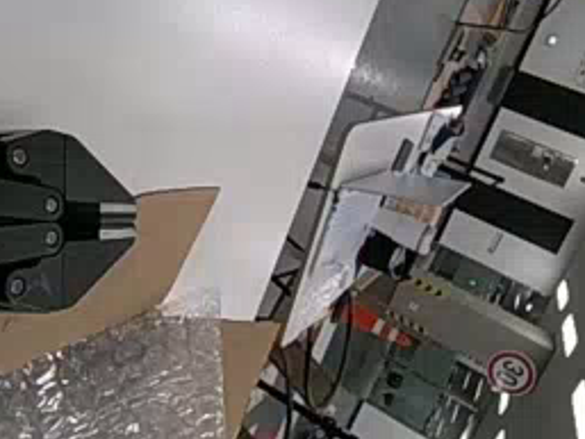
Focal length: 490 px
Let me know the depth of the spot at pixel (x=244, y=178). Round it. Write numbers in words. fifty centimetres
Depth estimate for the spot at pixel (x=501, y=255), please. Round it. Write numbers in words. one thousand twenty-two centimetres
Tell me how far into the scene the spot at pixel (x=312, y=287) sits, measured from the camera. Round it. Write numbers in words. one hundred twenty-three centimetres
